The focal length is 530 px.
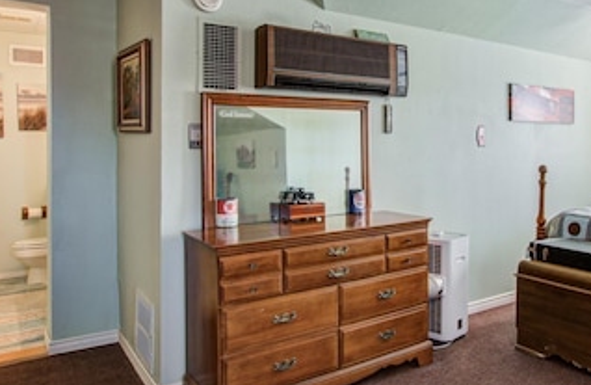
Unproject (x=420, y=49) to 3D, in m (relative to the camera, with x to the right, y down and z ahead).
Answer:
(0.95, -1.08, 3.83)

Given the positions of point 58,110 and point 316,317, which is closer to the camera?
point 316,317

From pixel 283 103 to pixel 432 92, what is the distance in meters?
1.31

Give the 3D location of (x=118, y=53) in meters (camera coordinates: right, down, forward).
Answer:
(-1.17, -0.96, 3.78)

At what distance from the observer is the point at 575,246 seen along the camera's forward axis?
10.5 ft

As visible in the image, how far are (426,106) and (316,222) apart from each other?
4.56ft

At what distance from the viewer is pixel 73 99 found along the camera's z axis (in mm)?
3775

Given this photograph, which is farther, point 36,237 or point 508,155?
point 36,237

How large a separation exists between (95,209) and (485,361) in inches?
109

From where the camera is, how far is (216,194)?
3.11 meters

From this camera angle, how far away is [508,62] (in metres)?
4.34

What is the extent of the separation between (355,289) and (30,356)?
2.22 meters

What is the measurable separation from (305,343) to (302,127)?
1293 mm

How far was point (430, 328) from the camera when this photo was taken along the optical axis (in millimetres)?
3614

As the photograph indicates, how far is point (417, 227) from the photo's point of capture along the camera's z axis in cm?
316

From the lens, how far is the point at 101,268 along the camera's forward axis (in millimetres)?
3947

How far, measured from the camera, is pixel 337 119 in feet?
11.5

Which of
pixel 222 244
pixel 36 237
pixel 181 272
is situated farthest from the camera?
pixel 36 237

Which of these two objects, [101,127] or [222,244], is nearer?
[222,244]

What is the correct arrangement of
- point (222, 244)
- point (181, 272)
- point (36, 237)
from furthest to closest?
point (36, 237) → point (181, 272) → point (222, 244)

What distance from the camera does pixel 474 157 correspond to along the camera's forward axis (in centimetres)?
419

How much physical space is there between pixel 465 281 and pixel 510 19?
211 cm

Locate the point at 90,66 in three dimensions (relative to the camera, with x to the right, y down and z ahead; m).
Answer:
(-1.34, -0.86, 3.78)
